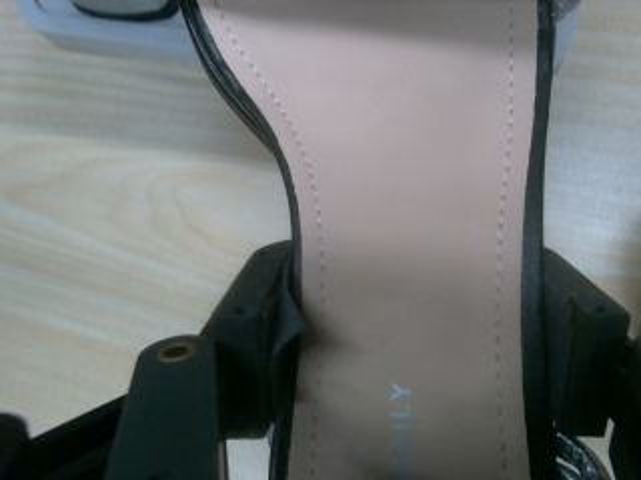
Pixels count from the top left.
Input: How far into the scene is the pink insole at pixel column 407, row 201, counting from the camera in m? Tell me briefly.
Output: Estimated at 0.079 m.
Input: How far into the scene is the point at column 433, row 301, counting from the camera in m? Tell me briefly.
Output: Estimated at 0.078 m.
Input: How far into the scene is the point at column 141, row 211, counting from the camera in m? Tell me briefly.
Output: Estimated at 0.196 m.
